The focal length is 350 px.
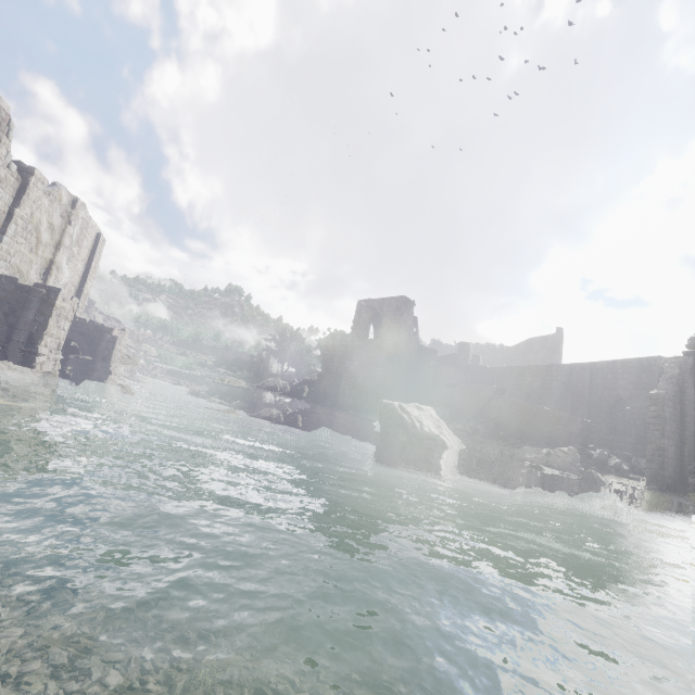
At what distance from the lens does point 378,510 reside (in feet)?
33.3

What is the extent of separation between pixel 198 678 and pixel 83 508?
332cm

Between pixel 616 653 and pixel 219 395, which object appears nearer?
pixel 616 653

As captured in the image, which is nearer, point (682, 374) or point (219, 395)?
point (682, 374)

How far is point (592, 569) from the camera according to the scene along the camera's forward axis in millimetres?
8453

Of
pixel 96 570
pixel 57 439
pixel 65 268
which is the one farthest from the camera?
pixel 65 268

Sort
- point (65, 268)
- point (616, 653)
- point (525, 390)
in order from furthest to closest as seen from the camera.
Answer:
point (525, 390) → point (65, 268) → point (616, 653)

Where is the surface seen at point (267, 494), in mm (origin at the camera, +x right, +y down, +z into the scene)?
(-2004, 3695, 8727)

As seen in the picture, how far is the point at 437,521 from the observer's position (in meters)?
10.2

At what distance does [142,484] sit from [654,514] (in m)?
15.2

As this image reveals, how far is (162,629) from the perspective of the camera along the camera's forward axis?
321 centimetres

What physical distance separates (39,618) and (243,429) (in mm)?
16940

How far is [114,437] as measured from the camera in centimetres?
927

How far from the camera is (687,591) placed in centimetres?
776

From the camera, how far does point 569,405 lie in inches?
1085

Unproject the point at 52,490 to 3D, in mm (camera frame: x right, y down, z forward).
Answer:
(-4328, 2096, 5102)

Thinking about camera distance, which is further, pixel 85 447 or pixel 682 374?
pixel 682 374

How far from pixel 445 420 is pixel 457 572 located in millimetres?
19253

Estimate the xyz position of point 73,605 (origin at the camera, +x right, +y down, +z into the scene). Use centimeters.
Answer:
(-248, 233, 314)

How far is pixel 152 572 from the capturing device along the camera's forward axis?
4.01 meters

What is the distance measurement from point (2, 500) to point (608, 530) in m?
13.2

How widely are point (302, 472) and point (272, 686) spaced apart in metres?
9.83

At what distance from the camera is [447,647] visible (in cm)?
431
